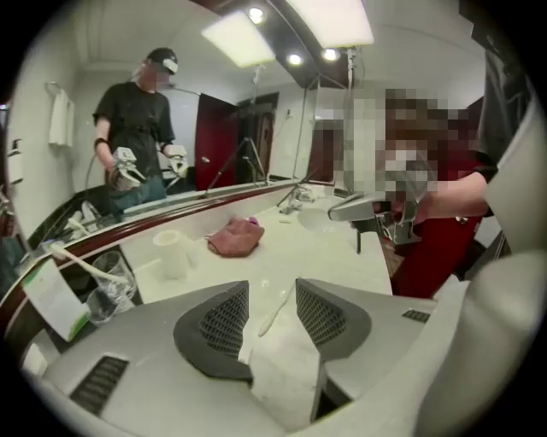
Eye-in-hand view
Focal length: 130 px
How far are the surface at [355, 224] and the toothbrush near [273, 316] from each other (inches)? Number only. 9.5
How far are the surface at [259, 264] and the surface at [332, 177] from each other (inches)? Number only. 50.8
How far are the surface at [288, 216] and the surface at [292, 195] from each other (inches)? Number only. 5.9
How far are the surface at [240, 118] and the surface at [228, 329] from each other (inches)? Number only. 91.7
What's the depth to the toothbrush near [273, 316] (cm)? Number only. 21.6
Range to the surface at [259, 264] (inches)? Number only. 13.8
